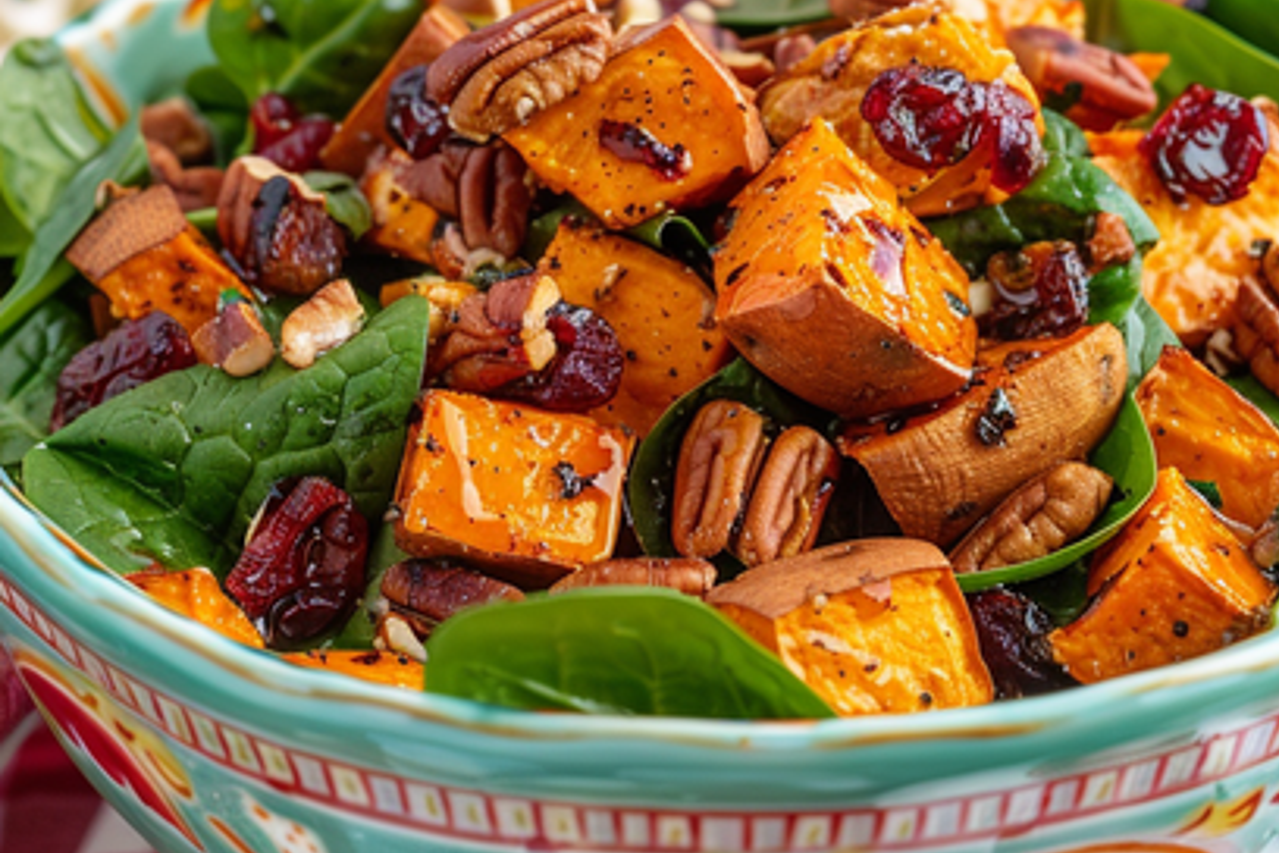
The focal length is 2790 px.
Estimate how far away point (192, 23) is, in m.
0.440
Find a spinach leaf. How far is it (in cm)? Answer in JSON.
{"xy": [615, 660], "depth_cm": 31.3}
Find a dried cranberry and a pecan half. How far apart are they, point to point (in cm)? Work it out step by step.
Dried cranberry: at (302, 562), depth ≈ 34.6 cm
Pecan half: at (521, 64), depth ≈ 36.7 cm
Offset across the image ≈ 6.9 cm
Depth offset = 36.7 − 34.6 = 2.1 cm
Distance = √(offset across the image² + depth offset²) = √(6.9² + 2.1²) = 7.2 cm
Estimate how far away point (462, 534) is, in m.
0.340
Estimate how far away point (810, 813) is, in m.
0.297
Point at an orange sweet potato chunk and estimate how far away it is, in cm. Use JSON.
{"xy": [841, 286], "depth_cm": 33.4}
